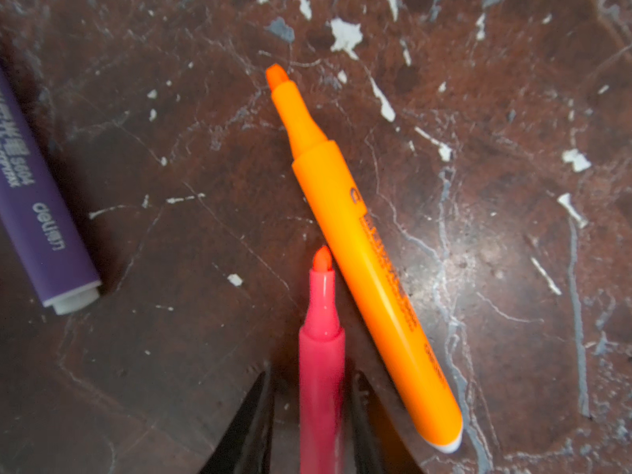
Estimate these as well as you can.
Given the gripper's current pointing direction, how far ahead of the fingertips is the orange pen at <332, 194>?
12 millimetres
left or right of the gripper, the slim purple plastic marker pen at <48, 270>?
1. right 2. left
2
How far do the fingertips need to slide left or right to match up with the pink-red marker pen at <322, 333>?
right: 3 millimetres
How far must the arm move sideways so the gripper is aligned with the orange pen at <332, 194>?
right: 6 millimetres
Where is the slim purple plastic marker pen at <48, 270> vertically relative to where my hand is pointing, in the wrist camera image?
1. down: 40 millimetres 2. up: 40 millimetres
2
I need the approach-axis distance from the fingertips to the slim purple plastic marker pen at <48, 270>.
9 millimetres
